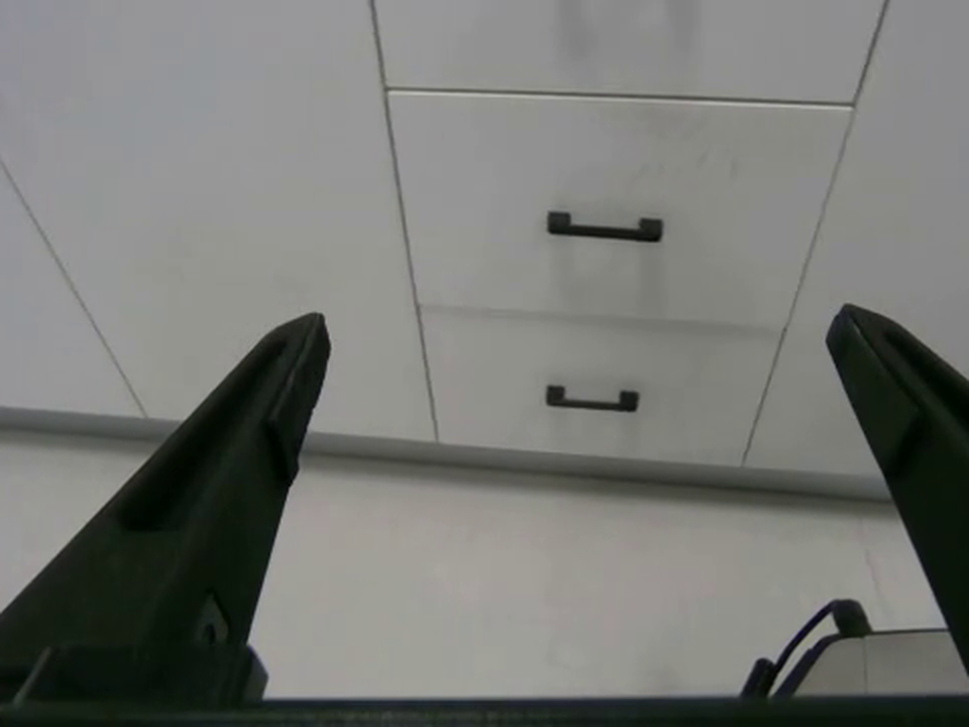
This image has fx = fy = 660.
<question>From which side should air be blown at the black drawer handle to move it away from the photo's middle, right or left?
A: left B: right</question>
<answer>A</answer>
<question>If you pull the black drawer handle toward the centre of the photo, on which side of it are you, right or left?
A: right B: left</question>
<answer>B</answer>
